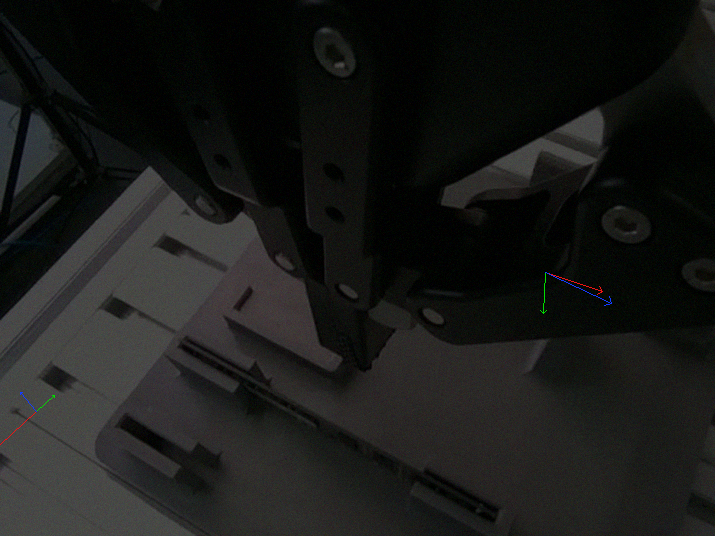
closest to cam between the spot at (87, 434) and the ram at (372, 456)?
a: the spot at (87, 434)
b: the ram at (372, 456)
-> b
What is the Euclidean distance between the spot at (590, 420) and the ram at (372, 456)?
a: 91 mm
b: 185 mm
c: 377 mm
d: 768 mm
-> a
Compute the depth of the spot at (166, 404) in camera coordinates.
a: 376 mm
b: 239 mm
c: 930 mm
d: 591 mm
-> b
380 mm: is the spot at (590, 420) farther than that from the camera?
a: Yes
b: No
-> b
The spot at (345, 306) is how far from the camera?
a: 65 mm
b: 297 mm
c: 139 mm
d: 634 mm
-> c
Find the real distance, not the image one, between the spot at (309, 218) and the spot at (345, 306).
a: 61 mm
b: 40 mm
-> b
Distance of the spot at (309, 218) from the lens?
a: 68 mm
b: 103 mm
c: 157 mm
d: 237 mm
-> b
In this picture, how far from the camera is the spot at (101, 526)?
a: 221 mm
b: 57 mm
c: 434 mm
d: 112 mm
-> a
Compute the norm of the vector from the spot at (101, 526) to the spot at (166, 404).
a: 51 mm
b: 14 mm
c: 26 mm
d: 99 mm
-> a
